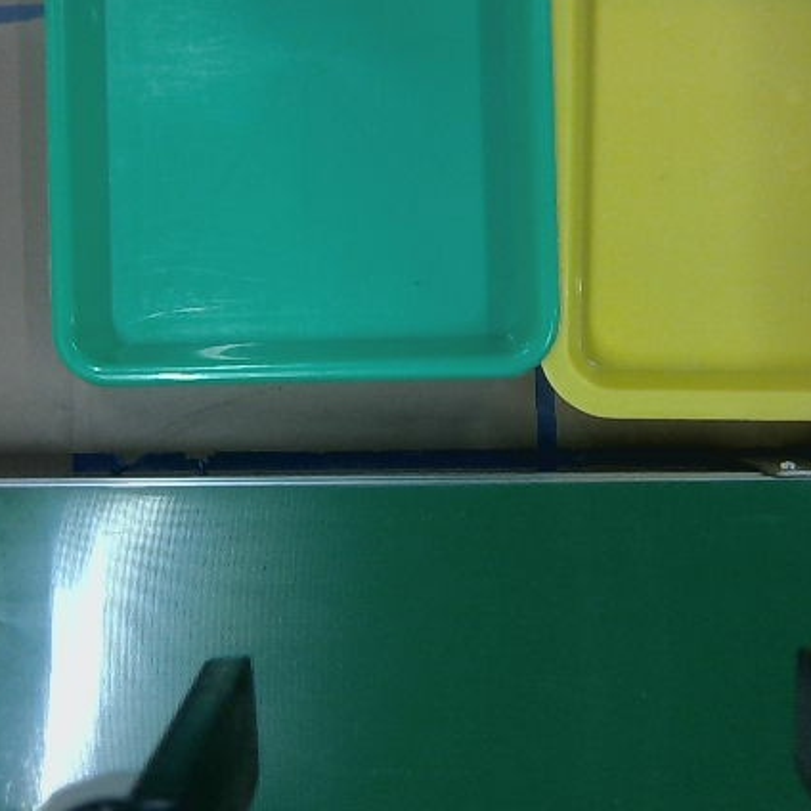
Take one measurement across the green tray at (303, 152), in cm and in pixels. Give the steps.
True size ≈ 24.5 cm
Edges: (50, 138), (552, 130)
Size in pixels = √((552 - 50)² + (138 - 130)²) = 502 px
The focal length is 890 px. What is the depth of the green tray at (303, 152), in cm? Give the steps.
Distance from the camera = focal length · true size / size in pixels = 890 · 24.5 / 502 = 43.4 cm
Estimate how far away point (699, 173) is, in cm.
45.5
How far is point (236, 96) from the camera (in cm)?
45.5
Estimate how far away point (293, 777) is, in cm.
39.3
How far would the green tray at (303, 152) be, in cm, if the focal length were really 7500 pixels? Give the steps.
Distance from the camera = focal length · true size / size in pixels = 7500 · 24.5 / 502 = 366.0 cm
